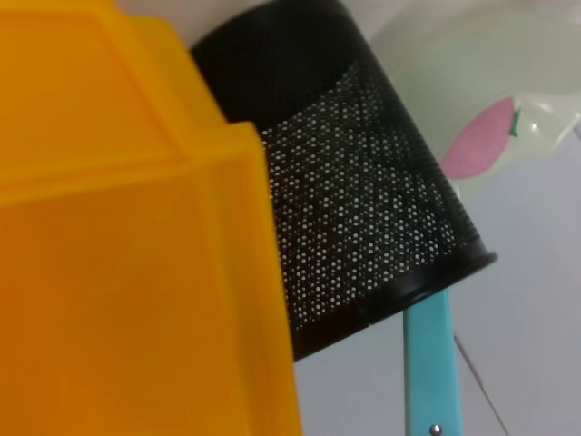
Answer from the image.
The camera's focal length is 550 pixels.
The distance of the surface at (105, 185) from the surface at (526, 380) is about nineteen inches.
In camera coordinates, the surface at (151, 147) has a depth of four inches.
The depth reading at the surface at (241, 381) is four inches.
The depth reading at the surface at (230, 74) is seven inches.
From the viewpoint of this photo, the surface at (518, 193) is twenty-four inches away.
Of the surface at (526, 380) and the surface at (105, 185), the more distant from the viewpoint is the surface at (526, 380).
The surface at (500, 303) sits twenty-one inches from the camera.
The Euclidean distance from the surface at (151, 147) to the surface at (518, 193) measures twenty-three inches.
